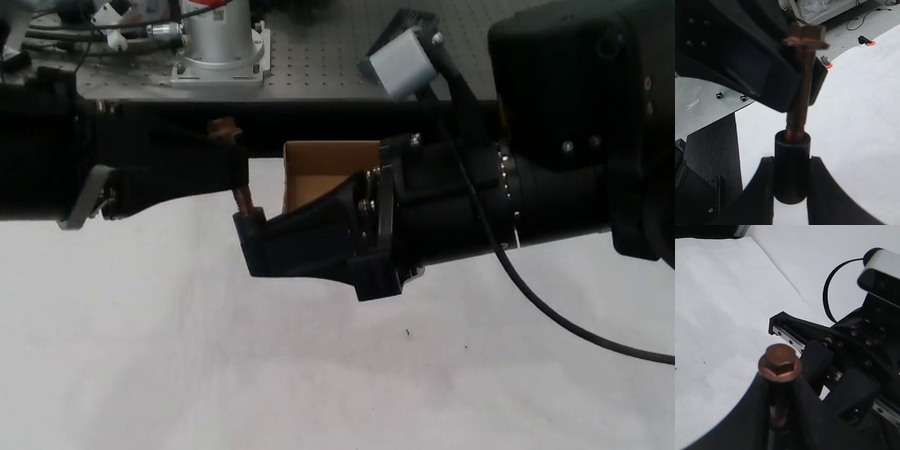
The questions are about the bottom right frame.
For this image, determine the depth of the copper bolt @ [779, 364].
(a) 51 millimeters (b) 101 millimeters
-> b
How far off is the spot at pixel [768, 238] from whoever took this picture?
(a) 840 millimeters (b) 392 millimeters (c) 1801 millimeters
-> a
Looking from the camera, how much further away is the spot at pixel [695, 316] than the spot at pixel [894, 304]?
(a) 34 millimeters (b) 287 millimeters (c) 141 millimeters (d) 70 millimeters
-> b
